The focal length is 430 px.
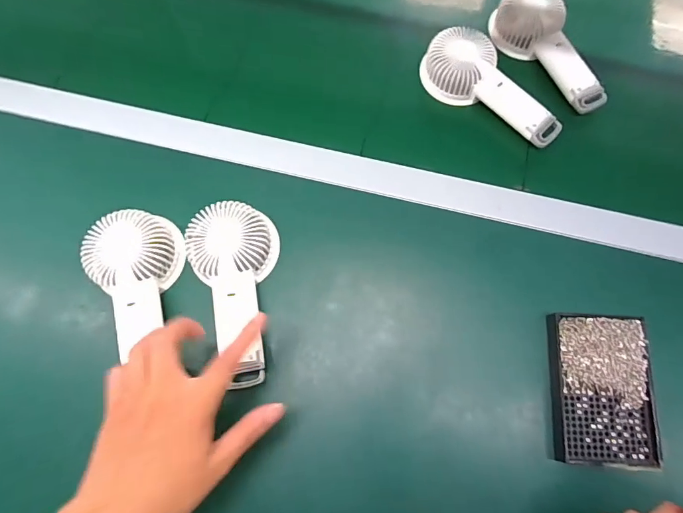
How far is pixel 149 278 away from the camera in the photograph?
437 mm

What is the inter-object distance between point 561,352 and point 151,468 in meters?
0.358

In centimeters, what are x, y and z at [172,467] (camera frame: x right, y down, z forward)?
(-11.6, 14.8, 31.8)

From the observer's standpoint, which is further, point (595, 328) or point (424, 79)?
point (424, 79)

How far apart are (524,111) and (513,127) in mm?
21

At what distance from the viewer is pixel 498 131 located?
49.3 centimetres

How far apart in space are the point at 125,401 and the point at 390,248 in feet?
1.526

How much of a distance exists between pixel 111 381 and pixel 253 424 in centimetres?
11.2

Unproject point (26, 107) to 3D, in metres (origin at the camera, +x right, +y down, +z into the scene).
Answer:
(-0.352, -0.168, 0.531)

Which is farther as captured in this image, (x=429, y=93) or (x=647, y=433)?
(x=429, y=93)

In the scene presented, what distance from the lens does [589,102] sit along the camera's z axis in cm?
47.7

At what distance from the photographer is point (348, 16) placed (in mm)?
601

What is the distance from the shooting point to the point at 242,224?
442 mm

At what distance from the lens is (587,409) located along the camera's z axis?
38.6 centimetres

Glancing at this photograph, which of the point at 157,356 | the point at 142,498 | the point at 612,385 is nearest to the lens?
the point at 142,498

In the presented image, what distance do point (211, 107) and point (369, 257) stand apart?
12.84 inches

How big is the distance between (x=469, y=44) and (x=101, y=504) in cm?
53.4

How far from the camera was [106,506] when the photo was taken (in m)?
0.302

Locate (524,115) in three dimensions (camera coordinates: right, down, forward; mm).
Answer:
(208, -160, 472)

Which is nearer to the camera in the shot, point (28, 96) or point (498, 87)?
point (498, 87)

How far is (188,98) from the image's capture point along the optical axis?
553 mm

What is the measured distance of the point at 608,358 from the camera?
1.277 ft

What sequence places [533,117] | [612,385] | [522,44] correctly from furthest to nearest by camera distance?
[522,44], [533,117], [612,385]
